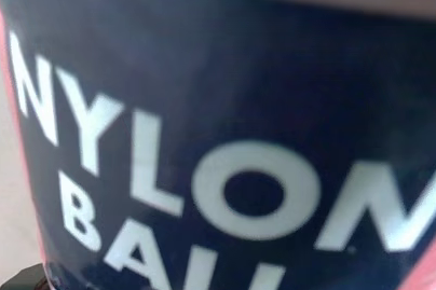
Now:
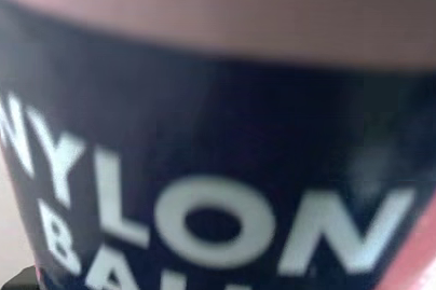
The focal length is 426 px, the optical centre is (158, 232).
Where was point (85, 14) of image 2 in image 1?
out of view
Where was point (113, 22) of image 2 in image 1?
out of view
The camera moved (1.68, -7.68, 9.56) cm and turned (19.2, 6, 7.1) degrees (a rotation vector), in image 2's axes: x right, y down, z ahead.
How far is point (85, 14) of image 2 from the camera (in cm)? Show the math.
Match in image 1: out of view, so can't triangulate
Depth ~ 3.6 cm
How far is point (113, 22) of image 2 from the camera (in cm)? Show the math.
Match in image 1: out of view, so can't triangulate
Depth ~ 3.6 cm
